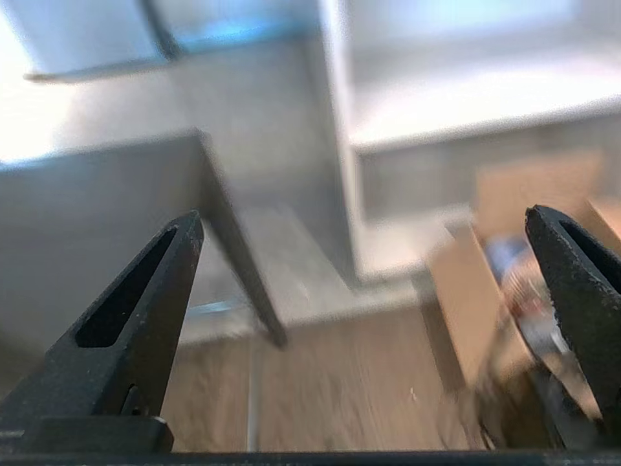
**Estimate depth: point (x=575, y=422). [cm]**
About 50.1 centimeters

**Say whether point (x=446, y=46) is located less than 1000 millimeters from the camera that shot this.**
Yep

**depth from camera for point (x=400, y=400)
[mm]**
About 815 millimeters

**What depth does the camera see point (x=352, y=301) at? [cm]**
About 99.3 centimeters

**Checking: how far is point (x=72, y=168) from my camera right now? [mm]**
About 526 millimeters

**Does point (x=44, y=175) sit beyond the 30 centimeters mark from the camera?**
Yep

